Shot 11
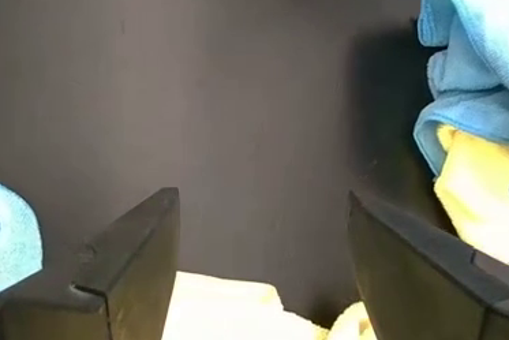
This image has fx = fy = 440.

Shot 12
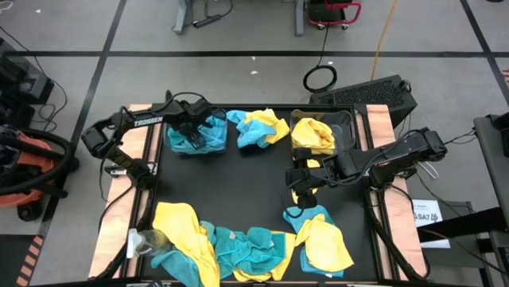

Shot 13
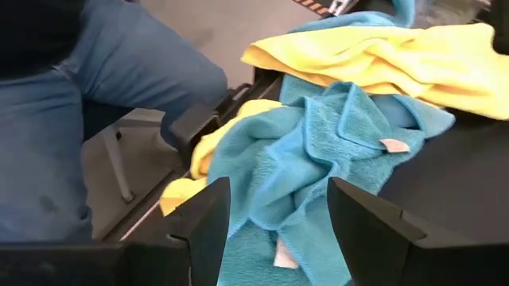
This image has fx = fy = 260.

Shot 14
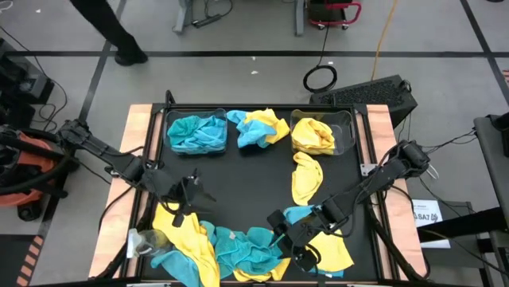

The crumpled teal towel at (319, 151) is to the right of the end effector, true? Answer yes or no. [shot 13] yes
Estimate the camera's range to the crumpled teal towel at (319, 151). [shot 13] The camera is 225 mm from the crumpled teal towel at (319, 151).
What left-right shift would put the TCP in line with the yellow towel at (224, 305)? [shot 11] 12 mm to the left, more or less.
